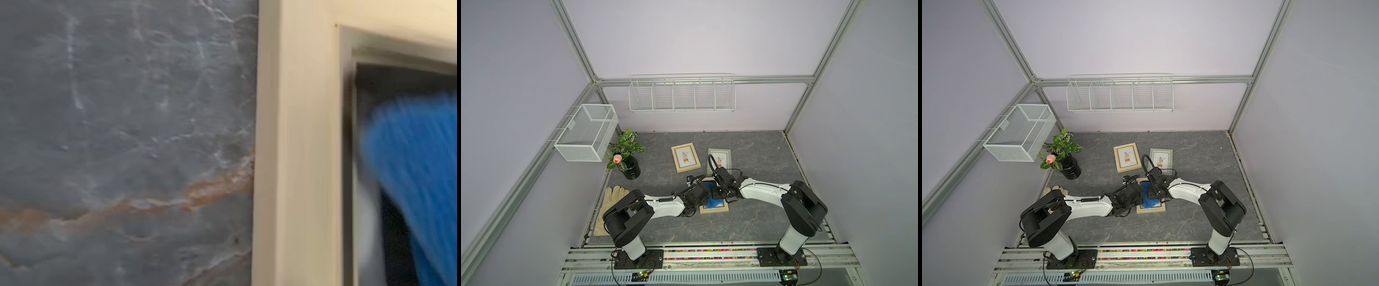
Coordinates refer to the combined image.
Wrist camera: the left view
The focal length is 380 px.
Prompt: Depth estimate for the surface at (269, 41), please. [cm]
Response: 9.8 centimetres.

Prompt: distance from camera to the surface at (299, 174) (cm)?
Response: 8.6 centimetres.

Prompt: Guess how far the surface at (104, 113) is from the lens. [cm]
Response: 10.2 centimetres.

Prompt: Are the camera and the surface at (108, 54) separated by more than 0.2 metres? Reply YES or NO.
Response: NO.

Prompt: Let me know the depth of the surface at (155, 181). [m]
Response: 0.101 metres.

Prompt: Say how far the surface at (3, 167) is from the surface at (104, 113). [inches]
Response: 0.9 inches.

